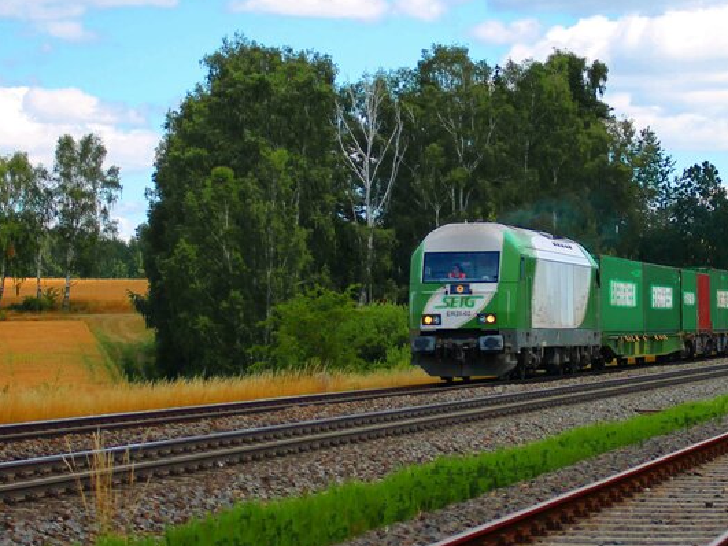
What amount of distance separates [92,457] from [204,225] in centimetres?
4045

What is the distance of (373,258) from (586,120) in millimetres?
16168

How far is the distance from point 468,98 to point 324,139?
8.32m

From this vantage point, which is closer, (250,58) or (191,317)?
(191,317)

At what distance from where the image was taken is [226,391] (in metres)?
26.0

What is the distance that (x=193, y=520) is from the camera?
10849mm

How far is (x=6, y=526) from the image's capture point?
10.6 m

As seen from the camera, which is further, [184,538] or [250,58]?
[250,58]

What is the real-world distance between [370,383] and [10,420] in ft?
34.8

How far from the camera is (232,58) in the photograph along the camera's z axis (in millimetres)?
68338

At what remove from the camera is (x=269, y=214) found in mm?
52192

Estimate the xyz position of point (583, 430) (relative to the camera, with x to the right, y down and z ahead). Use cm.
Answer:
(302, 216, 1835)

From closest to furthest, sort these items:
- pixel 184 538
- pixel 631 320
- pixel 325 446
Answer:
pixel 184 538
pixel 325 446
pixel 631 320

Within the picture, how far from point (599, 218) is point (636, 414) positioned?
158 feet

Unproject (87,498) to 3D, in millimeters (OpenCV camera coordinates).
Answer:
(-2430, 1986, 11983)

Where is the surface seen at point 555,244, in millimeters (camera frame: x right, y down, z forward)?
(4513, -661, 31483)

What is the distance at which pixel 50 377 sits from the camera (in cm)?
4651

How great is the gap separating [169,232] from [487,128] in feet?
52.3

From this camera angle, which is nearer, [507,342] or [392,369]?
[507,342]

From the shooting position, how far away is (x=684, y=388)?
29.2 m

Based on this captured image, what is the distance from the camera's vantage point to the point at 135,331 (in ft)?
252

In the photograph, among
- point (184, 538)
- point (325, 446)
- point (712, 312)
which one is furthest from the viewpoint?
point (712, 312)

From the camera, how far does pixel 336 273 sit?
6316 centimetres
